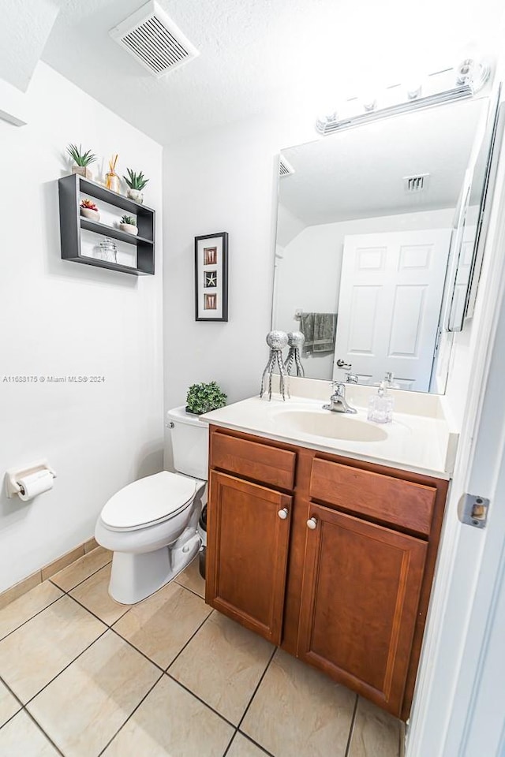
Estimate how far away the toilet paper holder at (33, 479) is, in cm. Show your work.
Endpoints: (4, 489), (56, 475)
Real size ≈ 22.7 cm
Size in pixels = sqrt((56 - 4)^2 + (489 - 475)^2) = 54 px
Focal length ≈ 310 px
Depth = focal length * real size / size in pixels = 310 * 22.7 / 54 = 130.3 cm
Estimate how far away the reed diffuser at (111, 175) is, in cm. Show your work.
Endpoints: (115, 154), (115, 192)
Real size ≈ 18.5 cm
Size in pixels = 192 - 154 = 38 px
Depth = focal length * real size / size in pixels = 310 * 18.5 / 38 = 150.9 cm
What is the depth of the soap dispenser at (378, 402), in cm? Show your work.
Endpoints: (383, 381), (378, 424)
Real size ≈ 17.5 cm
Size in pixels = sqrt((383 - 378)^2 + (424 - 381)^2) = 43 px
Depth = focal length * real size / size in pixels = 310 * 17.5 / 43 = 126.2 cm
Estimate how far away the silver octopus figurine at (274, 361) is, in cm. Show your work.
Endpoints: (271, 331), (271, 400)
Real size ≈ 33.6 cm
Size in pixels = 400 - 331 = 69 px
Depth = focal length * real size / size in pixels = 310 * 33.6 / 69 = 151.0 cm
